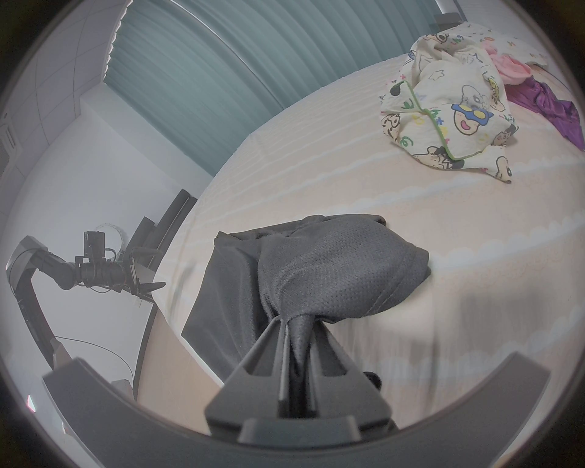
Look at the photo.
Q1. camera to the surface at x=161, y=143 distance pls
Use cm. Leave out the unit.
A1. 165.4

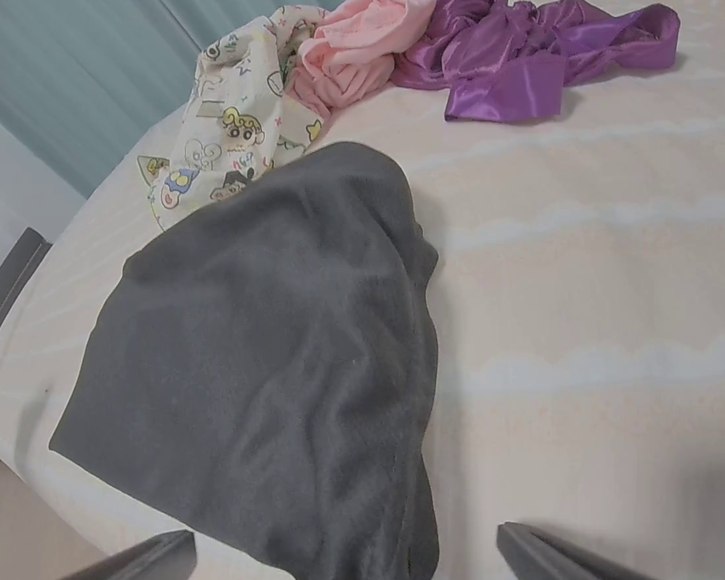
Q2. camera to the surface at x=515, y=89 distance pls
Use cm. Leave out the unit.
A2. 20.9

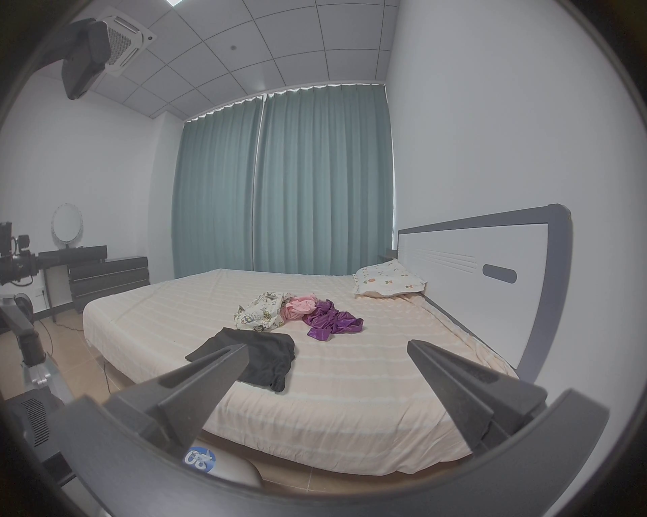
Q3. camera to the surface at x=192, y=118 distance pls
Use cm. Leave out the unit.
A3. 204.1

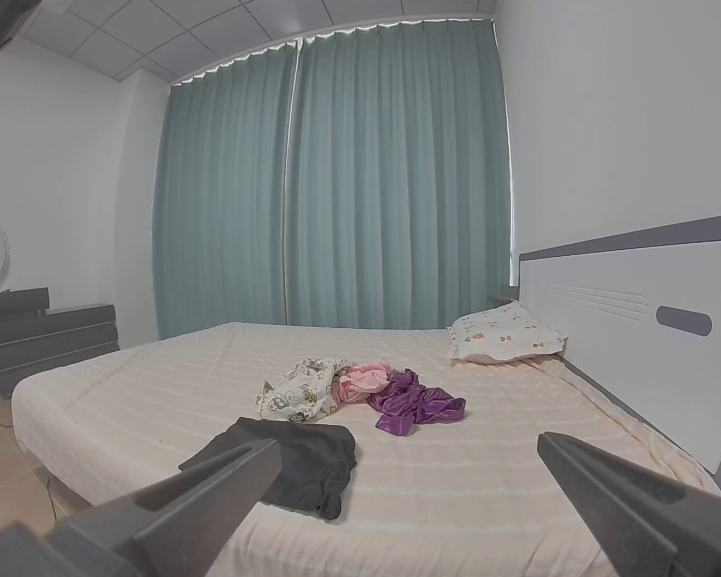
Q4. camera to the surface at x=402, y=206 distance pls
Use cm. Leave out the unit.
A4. 197.7

